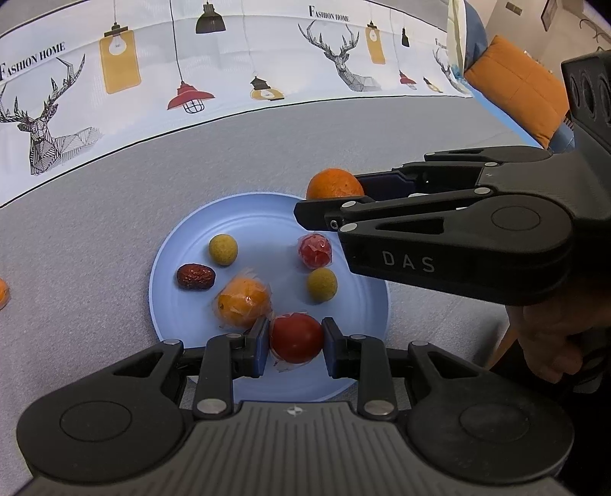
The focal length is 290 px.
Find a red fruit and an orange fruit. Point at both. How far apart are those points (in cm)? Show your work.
Red fruit: at (296, 336), depth ~ 13.4 cm
Orange fruit: at (332, 183), depth ~ 16.9 cm
Offset across the image ~ 8.6 cm
Depth offset = 16.9 - 13.4 = 3.5 cm
Total distance = sqrt(offset across the image**2 + depth offset**2) = sqrt(8.6**2 + 3.5**2) = 9.3 cm
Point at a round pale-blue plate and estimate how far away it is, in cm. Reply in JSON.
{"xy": [262, 223], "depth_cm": 28.0}
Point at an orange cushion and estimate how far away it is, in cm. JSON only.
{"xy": [491, 74], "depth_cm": 90.8}
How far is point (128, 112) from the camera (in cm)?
34.1
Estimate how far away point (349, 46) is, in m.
0.553
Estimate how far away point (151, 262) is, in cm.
23.9
